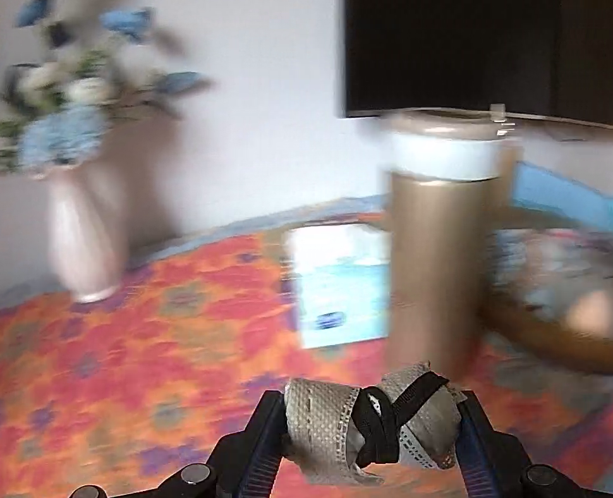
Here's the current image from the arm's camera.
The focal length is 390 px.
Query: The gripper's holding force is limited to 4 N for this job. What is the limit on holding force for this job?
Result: 4 N
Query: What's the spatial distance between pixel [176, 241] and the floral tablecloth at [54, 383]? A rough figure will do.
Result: 26 cm
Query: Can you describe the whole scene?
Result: A table with a red and orange floral cloth stands against a pale wall, with a dark screen at the upper right. On the table are a light vase of blue and white flowers, a white and pale blue pack, a tall gold-brown container with a white band, and a brown-rimmed tray or basket of items at the right. In front, black gripper jaws hold a beige bundle with black straps, and the picture is somewhat blurred.
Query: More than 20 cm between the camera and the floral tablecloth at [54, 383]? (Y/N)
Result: Y
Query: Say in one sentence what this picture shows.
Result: A gripper holds a beige bundle with black straps above a table covered in a bright floral cloth, with a vase of flowers, a pale blue and white pack and a tall gold-brown container on it.
